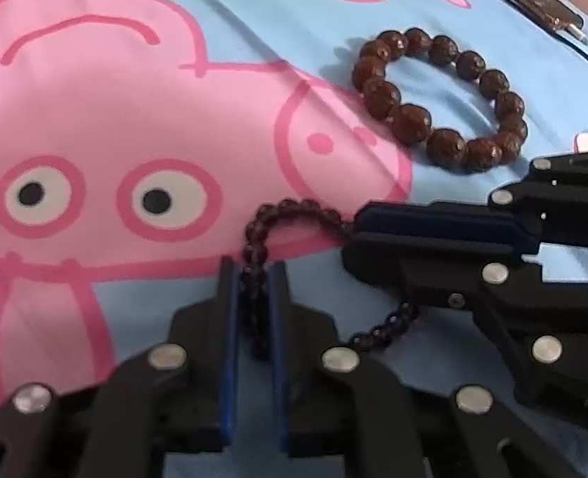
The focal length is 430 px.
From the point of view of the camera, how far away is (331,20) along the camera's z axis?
0.214 m

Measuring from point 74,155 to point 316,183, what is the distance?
8.7 cm

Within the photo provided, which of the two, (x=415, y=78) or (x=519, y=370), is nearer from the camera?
(x=519, y=370)

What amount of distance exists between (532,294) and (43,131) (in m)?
0.169

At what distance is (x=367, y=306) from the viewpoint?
0.131 meters

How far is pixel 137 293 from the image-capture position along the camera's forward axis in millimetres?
118

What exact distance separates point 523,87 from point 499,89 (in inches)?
1.54

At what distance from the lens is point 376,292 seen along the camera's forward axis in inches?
5.29

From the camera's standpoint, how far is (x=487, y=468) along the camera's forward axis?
5.7cm

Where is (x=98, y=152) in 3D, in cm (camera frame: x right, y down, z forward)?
(-6.9, -3.0, 14.0)

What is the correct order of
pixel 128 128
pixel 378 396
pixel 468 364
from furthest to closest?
pixel 128 128 → pixel 468 364 → pixel 378 396

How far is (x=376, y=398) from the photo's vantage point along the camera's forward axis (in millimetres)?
74

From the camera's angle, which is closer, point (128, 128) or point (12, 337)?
point (12, 337)

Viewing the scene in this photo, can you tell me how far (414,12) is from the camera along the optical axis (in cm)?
24.0

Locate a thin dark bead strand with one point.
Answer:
(300,216)

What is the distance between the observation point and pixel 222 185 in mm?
144

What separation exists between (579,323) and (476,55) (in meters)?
0.168

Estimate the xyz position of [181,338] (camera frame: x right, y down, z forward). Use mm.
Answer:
(-24, 22, 91)
